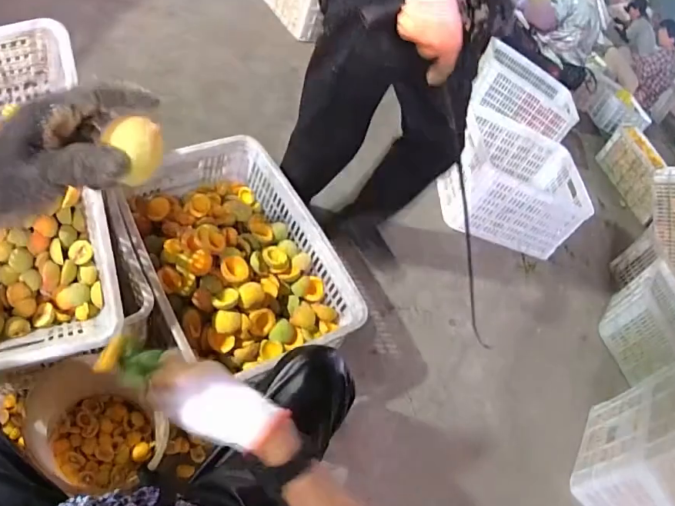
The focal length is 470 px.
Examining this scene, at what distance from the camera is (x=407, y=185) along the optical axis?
127.9cm

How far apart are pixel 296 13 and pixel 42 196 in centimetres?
217.4

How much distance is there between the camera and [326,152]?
1072 mm

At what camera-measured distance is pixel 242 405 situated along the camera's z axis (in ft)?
1.355

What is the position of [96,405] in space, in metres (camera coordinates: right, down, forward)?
(-0.495, 0.329, 0.867)

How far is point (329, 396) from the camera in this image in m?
0.625

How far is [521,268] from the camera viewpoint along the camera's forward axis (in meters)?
1.796

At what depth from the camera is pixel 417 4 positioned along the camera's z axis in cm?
56.8

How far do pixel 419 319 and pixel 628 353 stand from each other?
107.9cm

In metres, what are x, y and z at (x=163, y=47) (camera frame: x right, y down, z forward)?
(-0.638, -0.827, 1.655)

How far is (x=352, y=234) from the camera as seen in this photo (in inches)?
55.74

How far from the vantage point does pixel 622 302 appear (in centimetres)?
179.6

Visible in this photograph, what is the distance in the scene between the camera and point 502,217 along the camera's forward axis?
65.66 inches

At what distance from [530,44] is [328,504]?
107.43 inches

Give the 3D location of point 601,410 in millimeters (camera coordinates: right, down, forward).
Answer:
(1040, 546, 1507)
